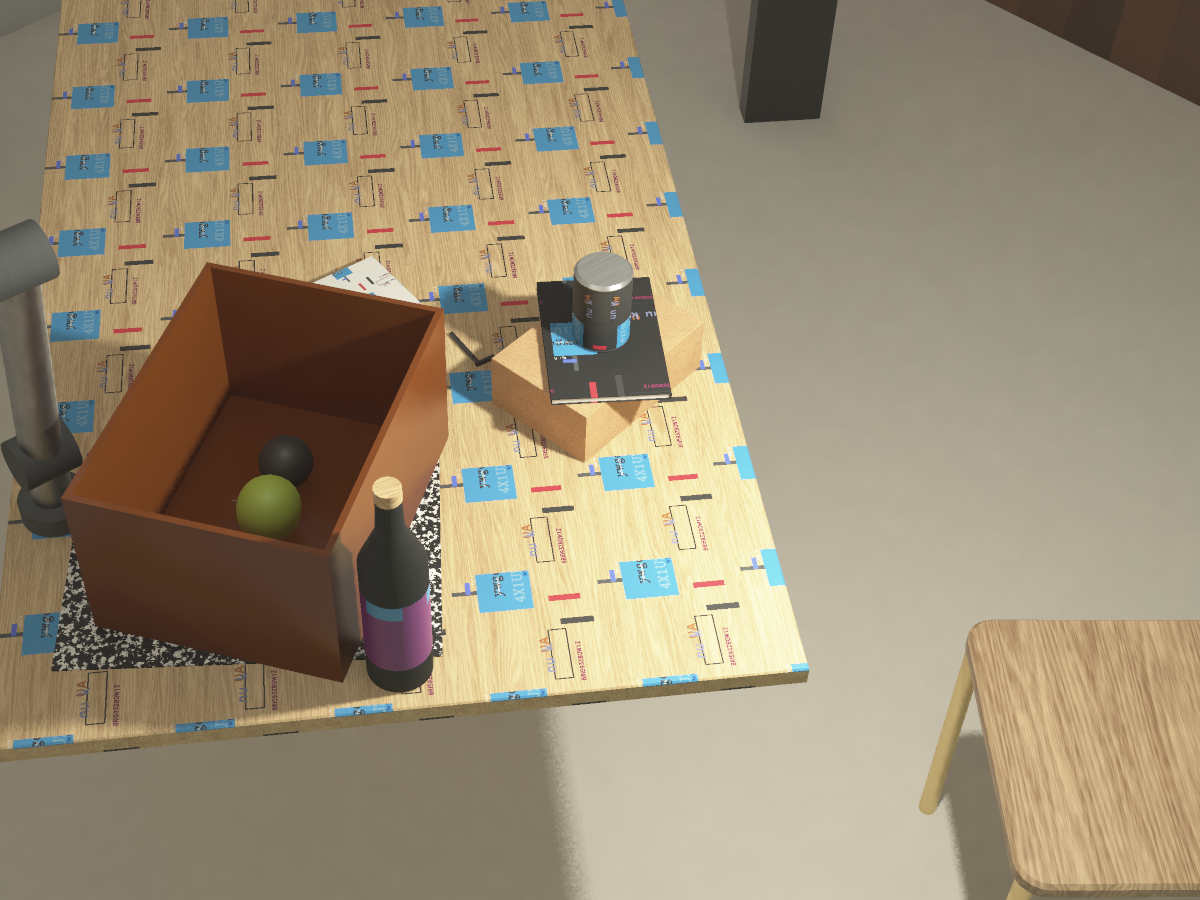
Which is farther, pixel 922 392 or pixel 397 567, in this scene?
pixel 922 392

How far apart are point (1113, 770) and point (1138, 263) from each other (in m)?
1.738

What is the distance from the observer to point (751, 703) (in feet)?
10.015

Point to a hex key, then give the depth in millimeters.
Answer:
(469, 352), 2403 millimeters

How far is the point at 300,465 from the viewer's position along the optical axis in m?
2.186

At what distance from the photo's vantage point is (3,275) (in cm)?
178.8

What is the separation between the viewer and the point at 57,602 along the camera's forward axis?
2098 mm

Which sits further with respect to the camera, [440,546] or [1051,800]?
[1051,800]

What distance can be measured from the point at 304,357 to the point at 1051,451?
175.9cm

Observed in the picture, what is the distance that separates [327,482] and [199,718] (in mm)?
368

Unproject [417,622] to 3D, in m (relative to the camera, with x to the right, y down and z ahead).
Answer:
(-0.197, 0.187, 1.948)

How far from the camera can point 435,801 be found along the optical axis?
2898mm

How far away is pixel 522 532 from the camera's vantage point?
7.210ft

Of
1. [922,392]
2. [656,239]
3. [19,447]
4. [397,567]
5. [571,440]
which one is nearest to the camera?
[397,567]

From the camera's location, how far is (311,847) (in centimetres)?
283.2

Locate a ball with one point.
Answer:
(286,459)

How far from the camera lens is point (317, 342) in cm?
222.4

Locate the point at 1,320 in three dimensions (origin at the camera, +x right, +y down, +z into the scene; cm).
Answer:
(-62.2, -13.4, 187.0)

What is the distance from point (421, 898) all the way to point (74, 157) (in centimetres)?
123.7
